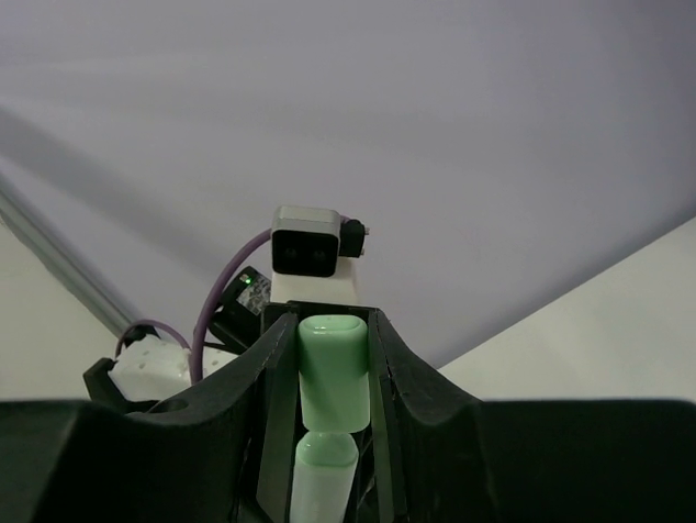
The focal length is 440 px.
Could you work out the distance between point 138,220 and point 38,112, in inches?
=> Straight line: 8 inches.
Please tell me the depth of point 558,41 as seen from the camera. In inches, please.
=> About 23 inches from the camera.
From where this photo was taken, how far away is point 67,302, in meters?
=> 0.66 meters or so.
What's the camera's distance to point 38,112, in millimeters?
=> Estimated at 626 millimeters.
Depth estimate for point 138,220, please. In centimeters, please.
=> Looks like 68 centimeters.
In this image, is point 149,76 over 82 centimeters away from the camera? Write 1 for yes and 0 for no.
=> 0
